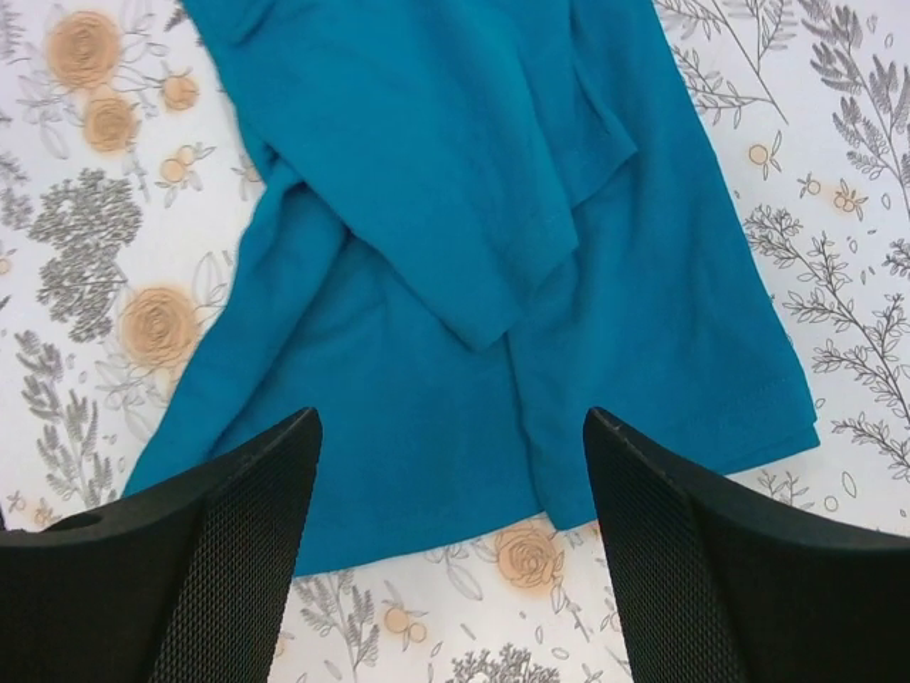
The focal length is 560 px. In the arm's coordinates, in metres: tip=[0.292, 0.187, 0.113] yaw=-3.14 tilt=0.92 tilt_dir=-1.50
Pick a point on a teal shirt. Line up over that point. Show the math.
Teal shirt: at (494, 248)
Spot straight below the gripper: (475, 400)
Offset right in the picture: about 0.009 m
Offset up in the picture: about 0.065 m
Picture right, in the arm's axes = (cos(yaw), sin(yaw)) = (cos(-3.14), sin(-3.14)) = (-1.000, -0.002)
Picture up, in the arm's axes = (-sin(yaw), cos(yaw)) = (0.002, -1.000)
Move = offset right * picture right + offset up * picture up = 0.009 * (-1.000, -0.002) + 0.065 * (0.002, -1.000) = (-0.009, -0.065) m
Target = tip + move = (0.292, 0.187) + (-0.009, -0.065) = (0.283, 0.122) m
Distance to move = sqrt((-0.009)^2 + (-0.065)^2) = 0.066 m
Already lined up (within 0.02 m)? 0.066 >= 0.02, so no
